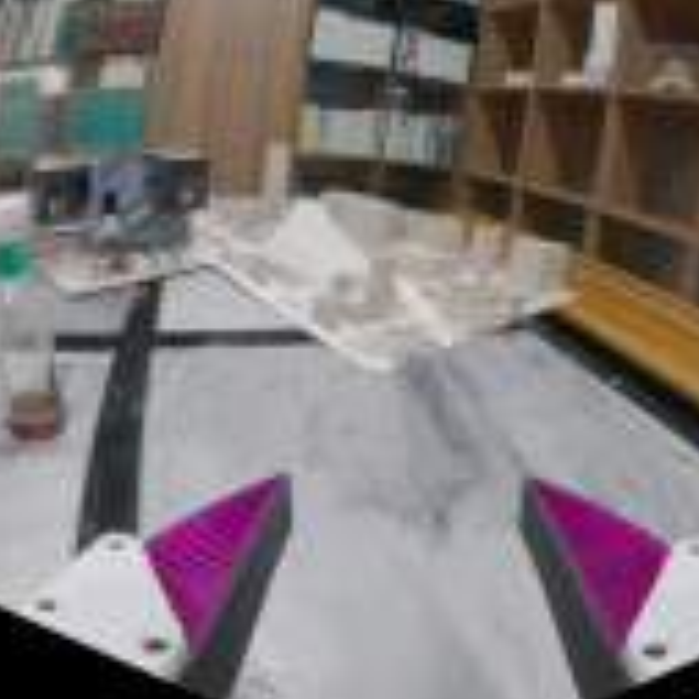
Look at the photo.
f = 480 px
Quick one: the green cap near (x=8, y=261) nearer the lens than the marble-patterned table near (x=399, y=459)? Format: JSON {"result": true}
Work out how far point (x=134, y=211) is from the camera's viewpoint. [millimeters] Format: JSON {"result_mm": 747}
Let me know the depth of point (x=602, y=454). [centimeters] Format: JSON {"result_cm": 42.4}
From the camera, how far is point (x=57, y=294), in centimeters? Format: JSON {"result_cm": 66.1}
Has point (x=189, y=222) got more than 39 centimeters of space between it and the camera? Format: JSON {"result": true}
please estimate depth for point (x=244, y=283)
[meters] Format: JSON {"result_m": 0.757}
